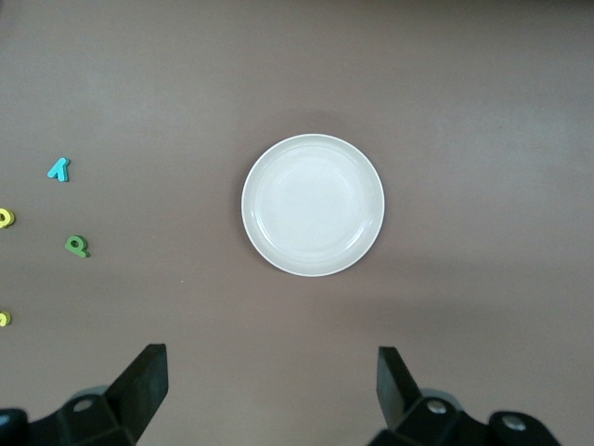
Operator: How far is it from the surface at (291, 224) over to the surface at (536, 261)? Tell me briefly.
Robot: Looks like 0.379m.
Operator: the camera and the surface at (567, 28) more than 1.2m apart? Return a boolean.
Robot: false
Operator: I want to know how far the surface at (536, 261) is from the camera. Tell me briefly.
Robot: About 0.544m from the camera.
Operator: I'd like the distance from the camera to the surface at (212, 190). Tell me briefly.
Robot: I'd estimate 0.515m.
